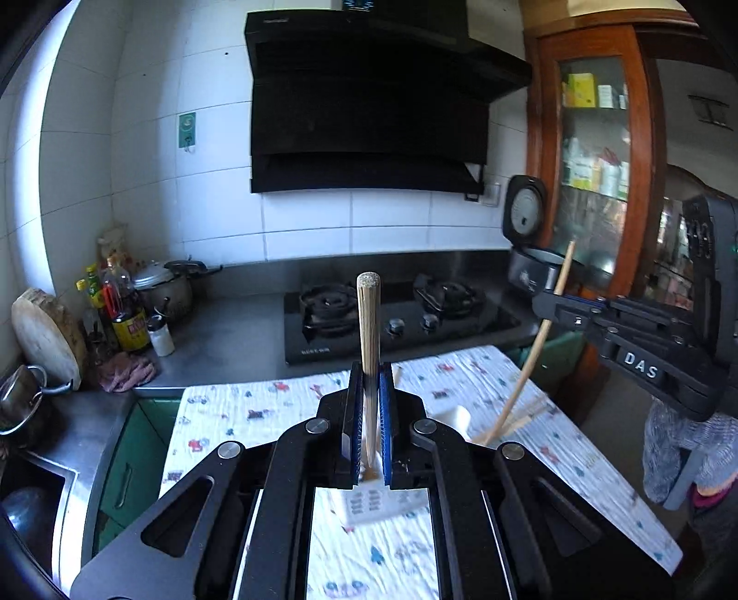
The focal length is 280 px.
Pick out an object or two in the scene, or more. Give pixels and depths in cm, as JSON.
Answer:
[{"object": "patterned tablecloth", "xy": [258, 416], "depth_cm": 49.7}, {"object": "white utensil caddy", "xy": [369, 506], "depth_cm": 28.8}, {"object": "wooden chopstick", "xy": [368, 342], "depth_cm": 10.3}]

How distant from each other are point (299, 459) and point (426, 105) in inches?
43.00

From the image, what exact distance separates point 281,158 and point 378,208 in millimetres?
417

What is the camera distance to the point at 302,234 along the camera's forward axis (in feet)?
3.37

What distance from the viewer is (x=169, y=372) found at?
59.0cm

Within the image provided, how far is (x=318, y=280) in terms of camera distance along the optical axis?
3.587 feet

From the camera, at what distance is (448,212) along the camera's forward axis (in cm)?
115.0

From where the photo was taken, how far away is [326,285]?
3.278 feet

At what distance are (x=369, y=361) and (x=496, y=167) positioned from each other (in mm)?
1313

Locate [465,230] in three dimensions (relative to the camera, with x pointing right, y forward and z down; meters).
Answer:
(0.416, 1.206, -0.303)

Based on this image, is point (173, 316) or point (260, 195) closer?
point (173, 316)

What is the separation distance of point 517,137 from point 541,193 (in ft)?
1.02

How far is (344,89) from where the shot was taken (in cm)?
75.3

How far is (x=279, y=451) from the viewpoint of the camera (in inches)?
2.59

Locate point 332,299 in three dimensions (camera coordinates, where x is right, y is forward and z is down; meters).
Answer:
(-0.127, 0.901, 0.005)

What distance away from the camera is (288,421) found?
491 mm

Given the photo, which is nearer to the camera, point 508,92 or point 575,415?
point 508,92

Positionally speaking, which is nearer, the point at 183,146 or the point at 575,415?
the point at 183,146
